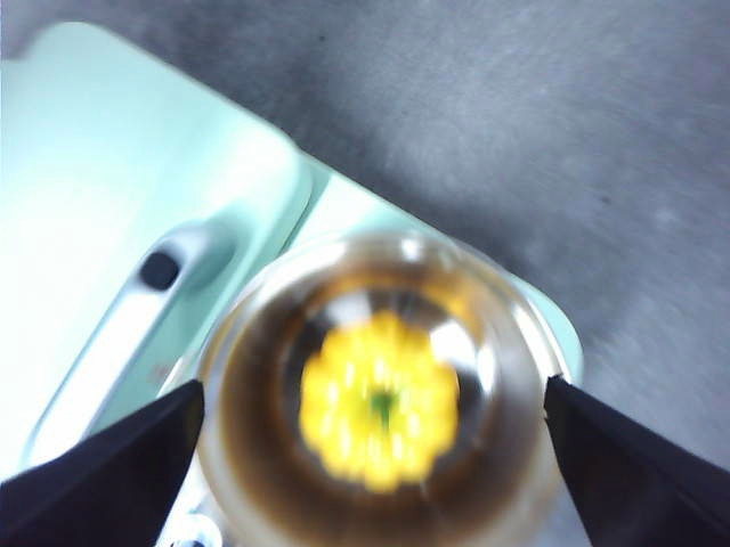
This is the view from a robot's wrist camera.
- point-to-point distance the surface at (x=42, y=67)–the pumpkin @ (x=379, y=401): 24 cm
